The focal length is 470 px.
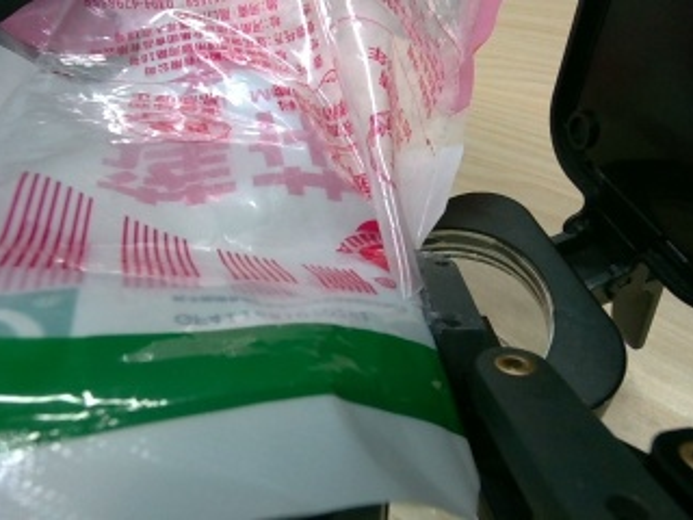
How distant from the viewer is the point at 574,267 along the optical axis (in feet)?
0.404

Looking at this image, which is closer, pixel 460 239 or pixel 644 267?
pixel 644 267

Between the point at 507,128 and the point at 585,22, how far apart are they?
180 mm

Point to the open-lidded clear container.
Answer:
(499, 287)

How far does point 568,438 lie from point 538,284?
0.073 metres

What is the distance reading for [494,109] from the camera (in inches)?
11.71

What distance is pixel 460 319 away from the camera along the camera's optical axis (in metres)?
0.084

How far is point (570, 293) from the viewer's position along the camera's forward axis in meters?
0.116

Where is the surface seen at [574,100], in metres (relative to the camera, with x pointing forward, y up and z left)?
(0.122, 0.042, -0.061)

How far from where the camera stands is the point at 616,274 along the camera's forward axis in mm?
115

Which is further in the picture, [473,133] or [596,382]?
[473,133]

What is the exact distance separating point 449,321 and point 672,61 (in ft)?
0.228

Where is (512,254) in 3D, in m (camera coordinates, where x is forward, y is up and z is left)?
(0.129, 0.002, -0.046)

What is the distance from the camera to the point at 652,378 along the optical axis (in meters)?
0.175

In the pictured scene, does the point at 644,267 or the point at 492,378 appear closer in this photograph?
the point at 492,378

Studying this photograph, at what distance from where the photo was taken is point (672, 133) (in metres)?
0.095

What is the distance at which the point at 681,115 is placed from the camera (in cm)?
9.2
